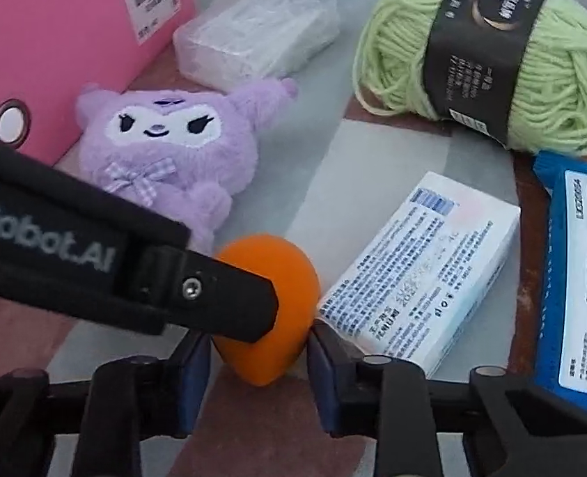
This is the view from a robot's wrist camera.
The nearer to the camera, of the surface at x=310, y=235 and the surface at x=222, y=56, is the surface at x=310, y=235.
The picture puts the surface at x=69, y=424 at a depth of three inches.
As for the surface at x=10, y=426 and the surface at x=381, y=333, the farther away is the surface at x=381, y=333.
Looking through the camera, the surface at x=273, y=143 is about ten inches away.
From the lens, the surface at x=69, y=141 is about ten inches away.
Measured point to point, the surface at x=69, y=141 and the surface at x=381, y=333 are eight inches apart.
